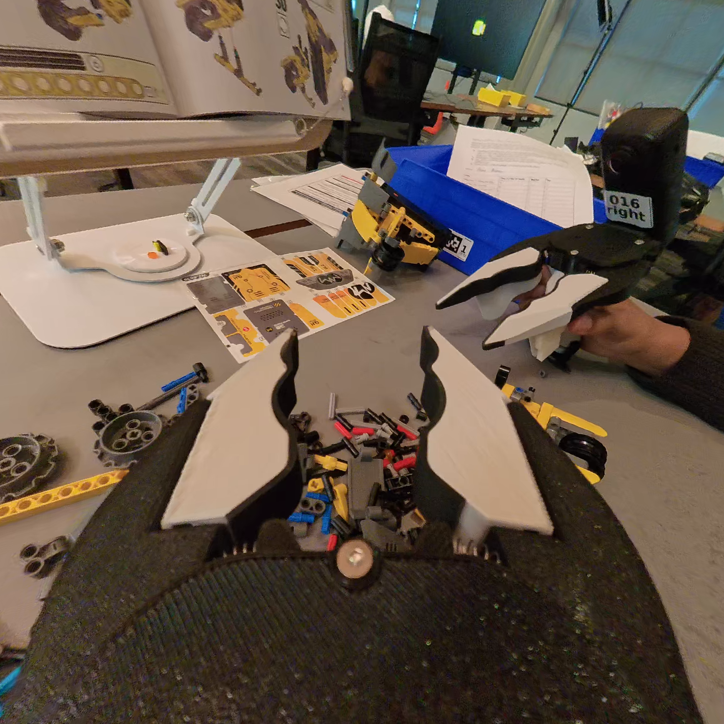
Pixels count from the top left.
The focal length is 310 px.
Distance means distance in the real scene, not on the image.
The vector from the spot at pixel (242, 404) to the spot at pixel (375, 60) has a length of 208 centimetres.
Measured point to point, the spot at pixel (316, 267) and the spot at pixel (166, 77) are 21 centimetres apart.
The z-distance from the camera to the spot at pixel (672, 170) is 21 centimetres.
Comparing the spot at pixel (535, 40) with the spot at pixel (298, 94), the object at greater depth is the spot at pixel (535, 40).
